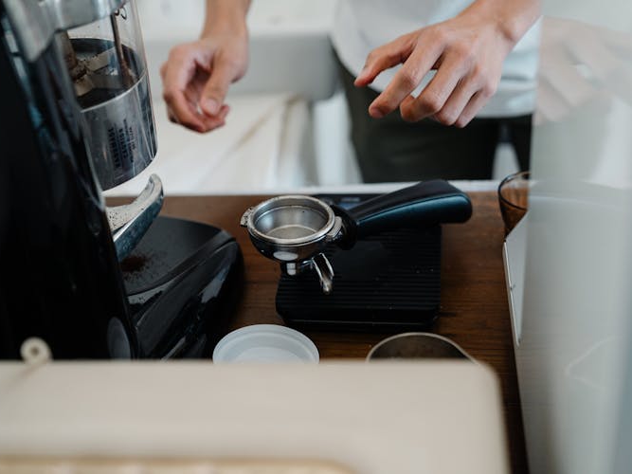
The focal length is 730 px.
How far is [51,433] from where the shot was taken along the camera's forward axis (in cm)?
26

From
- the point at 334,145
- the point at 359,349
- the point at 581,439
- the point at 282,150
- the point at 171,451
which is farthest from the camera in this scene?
the point at 334,145

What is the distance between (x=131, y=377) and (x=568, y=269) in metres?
0.21

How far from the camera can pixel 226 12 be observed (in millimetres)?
1067

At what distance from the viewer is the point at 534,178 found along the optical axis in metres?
0.49

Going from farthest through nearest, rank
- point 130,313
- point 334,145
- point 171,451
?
point 334,145 > point 130,313 > point 171,451

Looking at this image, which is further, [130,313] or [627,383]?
[130,313]

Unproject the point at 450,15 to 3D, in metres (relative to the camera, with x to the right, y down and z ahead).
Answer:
(0.20, -0.32, 1.07)

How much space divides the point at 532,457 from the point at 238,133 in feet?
3.57

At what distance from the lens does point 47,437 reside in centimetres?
26

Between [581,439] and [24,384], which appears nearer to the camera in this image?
[24,384]

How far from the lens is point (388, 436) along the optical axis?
255 mm

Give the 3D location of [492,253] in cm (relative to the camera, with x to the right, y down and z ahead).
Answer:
(17, 2, 70)

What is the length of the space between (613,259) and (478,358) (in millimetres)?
293

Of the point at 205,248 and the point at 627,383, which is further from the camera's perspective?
the point at 205,248

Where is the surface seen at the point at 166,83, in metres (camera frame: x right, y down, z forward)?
(-0.19, -0.19, 0.91)

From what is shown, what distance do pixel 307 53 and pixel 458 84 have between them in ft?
3.29

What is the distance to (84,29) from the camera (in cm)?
61

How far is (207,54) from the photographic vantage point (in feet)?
3.16

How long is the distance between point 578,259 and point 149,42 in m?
1.49

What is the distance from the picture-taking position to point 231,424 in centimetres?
26

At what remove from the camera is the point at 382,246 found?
0.66 metres

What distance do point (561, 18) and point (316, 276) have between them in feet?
0.99
